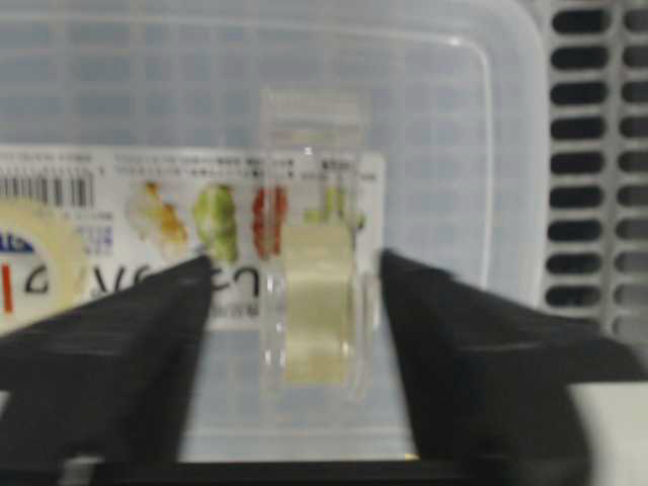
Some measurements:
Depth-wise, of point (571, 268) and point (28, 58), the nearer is point (28, 58).
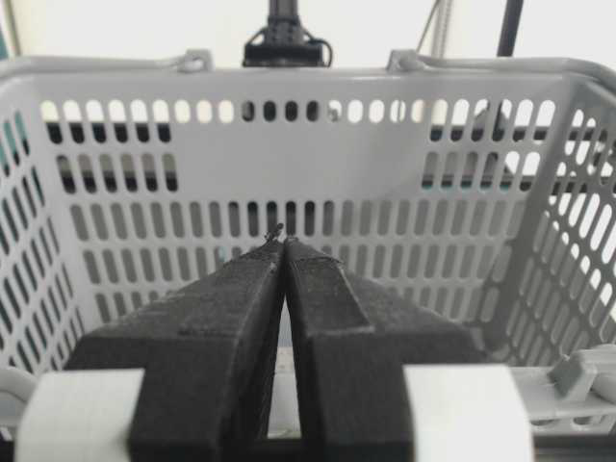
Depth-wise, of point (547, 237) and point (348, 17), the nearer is point (547, 237).
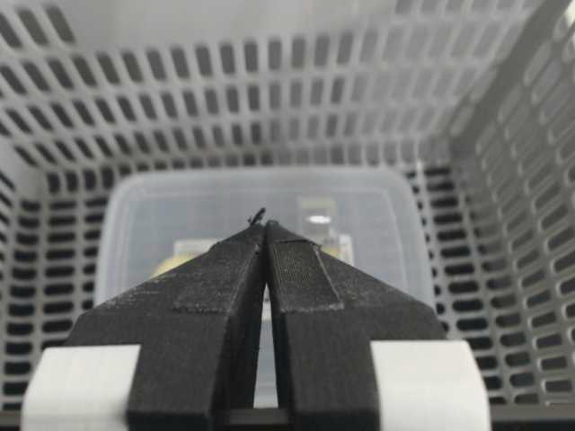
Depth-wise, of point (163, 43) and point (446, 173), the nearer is point (163, 43).
